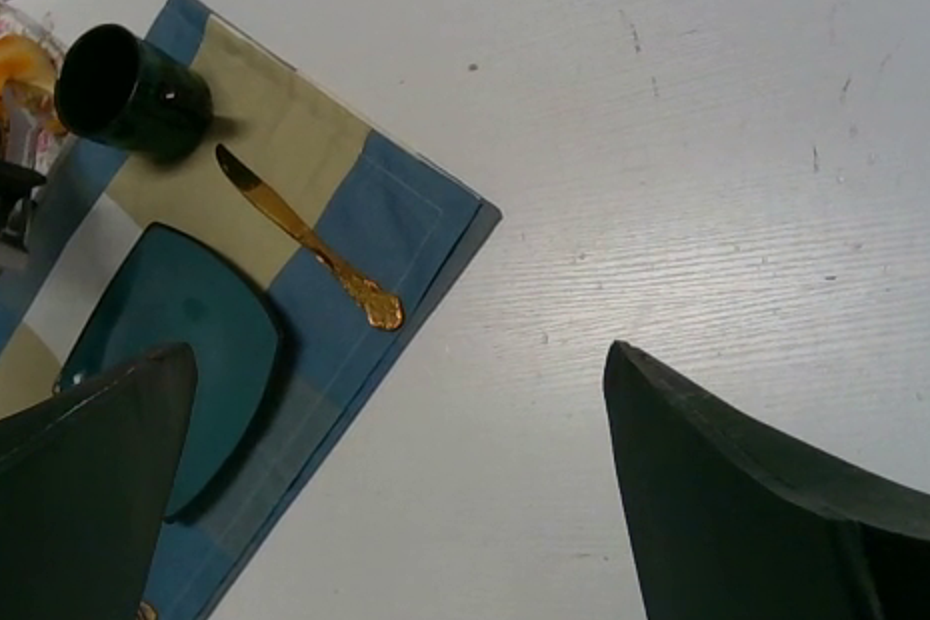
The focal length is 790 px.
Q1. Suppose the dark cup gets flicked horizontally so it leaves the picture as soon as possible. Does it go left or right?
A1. left

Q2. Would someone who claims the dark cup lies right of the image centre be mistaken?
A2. yes

